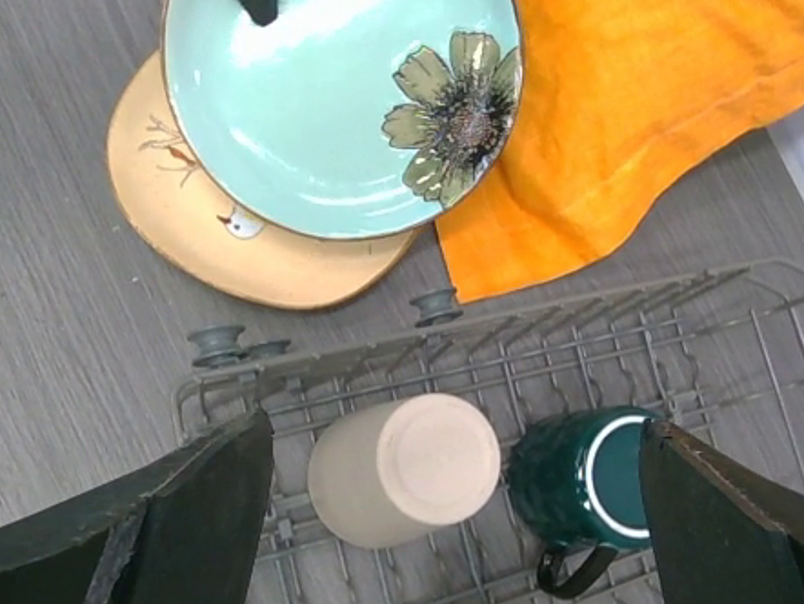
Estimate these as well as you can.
[INFO] the cup at (401, 468) ahead of fingertips along the approach axis: 3.2 inches
[INFO] Euclidean distance to the plate at (351, 117) from fingertips: 12.2 inches
[INFO] the dark teal mug from gripper fingertips: 10.4 inches
